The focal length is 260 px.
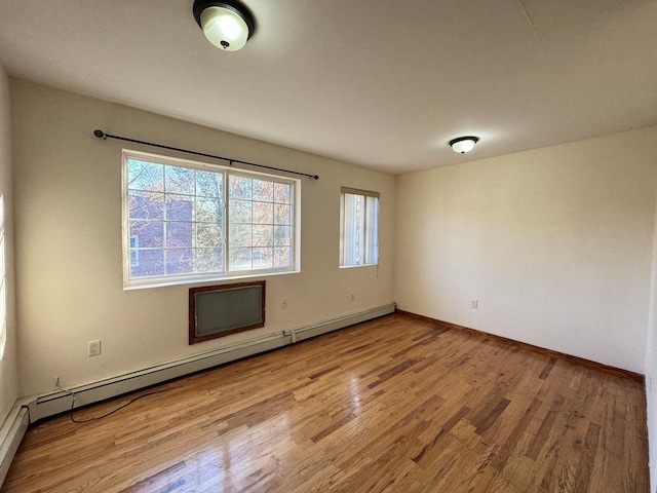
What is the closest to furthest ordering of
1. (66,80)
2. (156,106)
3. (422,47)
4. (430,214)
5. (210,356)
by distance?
1. (422,47)
2. (66,80)
3. (156,106)
4. (210,356)
5. (430,214)

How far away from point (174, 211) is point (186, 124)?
0.81m

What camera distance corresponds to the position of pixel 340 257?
12.6 feet

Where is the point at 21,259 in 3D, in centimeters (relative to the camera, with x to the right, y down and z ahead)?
(-212, 9, 182)

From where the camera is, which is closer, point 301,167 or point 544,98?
point 544,98

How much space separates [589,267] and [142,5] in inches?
164

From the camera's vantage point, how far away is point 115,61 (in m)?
1.59

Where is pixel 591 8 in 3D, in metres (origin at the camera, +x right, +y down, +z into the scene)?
(1.18, -1.07, 1.19)

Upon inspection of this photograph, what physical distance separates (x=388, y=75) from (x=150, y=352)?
9.49 ft

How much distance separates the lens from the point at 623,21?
1.25 meters

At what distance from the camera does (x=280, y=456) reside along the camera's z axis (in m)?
1.60

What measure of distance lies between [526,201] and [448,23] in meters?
2.73

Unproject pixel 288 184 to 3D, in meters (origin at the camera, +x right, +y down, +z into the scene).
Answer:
(-0.50, -0.78, 3.31)

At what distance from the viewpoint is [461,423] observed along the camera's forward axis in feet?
6.24

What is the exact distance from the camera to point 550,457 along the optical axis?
63.9 inches

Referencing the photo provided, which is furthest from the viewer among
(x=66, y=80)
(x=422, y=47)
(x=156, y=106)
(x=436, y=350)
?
(x=436, y=350)

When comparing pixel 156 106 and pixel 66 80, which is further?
pixel 156 106

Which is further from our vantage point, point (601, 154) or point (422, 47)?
point (601, 154)

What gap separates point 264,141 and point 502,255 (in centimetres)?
328

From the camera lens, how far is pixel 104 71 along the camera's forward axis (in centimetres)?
170

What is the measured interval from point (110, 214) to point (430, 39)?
99.7 inches

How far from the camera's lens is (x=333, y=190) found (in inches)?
144

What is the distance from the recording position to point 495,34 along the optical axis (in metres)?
1.34
